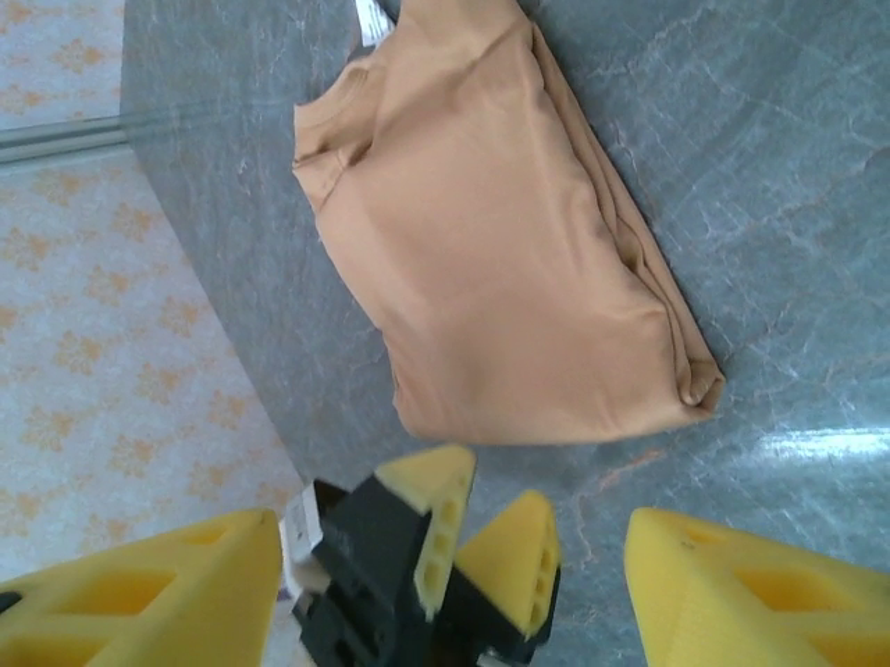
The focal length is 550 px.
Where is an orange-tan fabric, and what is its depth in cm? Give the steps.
Position in the image: (483, 229)
Edge pixels: (383, 41), (583, 440)
Size in pixels = sqrt((583 - 383)^2 + (440 - 41)^2) = 446 px
Physical size ≈ 20.5 cm
Depth = focal length * physical size / size in pixels = 550 * 20.5 / 446 = 25.3 cm
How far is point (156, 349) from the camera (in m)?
0.711
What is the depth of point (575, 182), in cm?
20.7
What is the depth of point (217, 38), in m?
0.409
